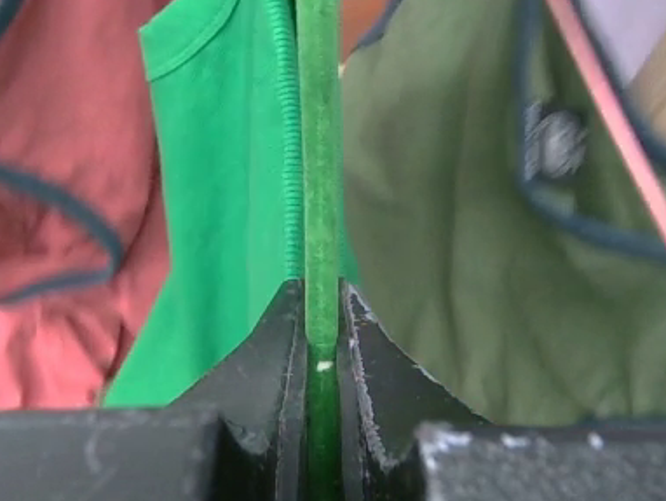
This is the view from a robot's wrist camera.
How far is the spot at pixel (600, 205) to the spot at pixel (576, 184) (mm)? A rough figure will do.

19

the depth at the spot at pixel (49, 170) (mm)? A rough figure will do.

440

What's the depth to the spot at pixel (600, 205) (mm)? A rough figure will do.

297

